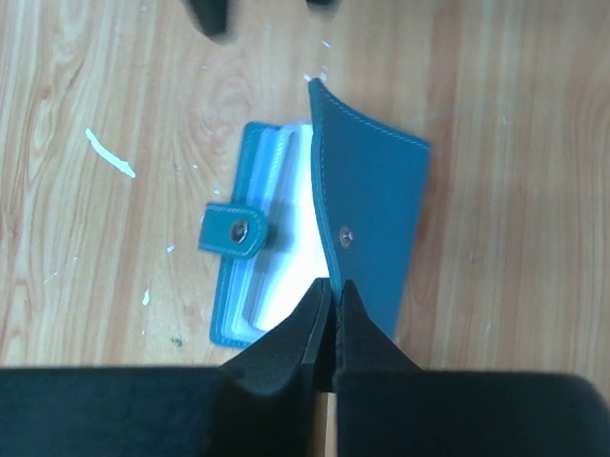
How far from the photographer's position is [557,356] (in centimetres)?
19.1

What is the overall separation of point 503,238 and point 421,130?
2.41 inches

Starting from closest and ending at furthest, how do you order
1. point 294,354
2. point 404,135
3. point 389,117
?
point 294,354 → point 404,135 → point 389,117

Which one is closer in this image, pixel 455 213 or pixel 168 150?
pixel 455 213

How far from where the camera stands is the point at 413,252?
203 mm

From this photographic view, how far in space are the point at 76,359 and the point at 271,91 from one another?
0.518ft

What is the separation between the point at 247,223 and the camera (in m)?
0.179

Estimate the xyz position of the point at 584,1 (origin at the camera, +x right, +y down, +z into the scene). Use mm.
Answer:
(127, -104, 195)

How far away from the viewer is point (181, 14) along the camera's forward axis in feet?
0.744

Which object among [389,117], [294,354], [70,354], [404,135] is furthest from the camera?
[70,354]

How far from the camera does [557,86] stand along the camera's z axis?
0.641 ft

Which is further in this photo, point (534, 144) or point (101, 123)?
point (101, 123)

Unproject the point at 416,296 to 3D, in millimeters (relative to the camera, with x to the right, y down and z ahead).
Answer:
(51, 31, 203)

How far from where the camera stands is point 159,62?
228mm

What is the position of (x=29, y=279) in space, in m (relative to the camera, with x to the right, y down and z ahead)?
(-0.133, 0.025, 0.235)

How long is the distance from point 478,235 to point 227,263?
4.41 inches

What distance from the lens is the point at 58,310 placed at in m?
0.231

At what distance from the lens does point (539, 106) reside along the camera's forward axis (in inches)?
7.74

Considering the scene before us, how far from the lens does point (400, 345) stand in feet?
0.666

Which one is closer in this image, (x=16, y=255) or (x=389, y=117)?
(x=389, y=117)

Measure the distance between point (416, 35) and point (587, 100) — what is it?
8.3 cm

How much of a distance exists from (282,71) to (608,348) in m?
0.194

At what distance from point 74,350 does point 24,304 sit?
34 mm
